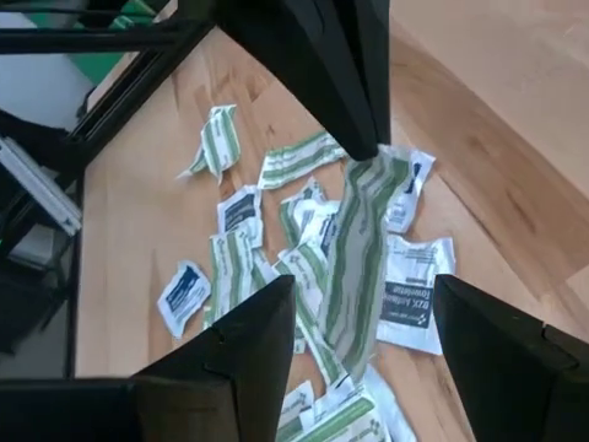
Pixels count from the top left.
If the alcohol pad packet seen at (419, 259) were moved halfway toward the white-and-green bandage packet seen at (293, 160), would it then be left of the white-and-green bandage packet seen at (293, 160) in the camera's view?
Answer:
No
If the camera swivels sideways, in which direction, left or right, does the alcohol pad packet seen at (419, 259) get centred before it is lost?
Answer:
Right
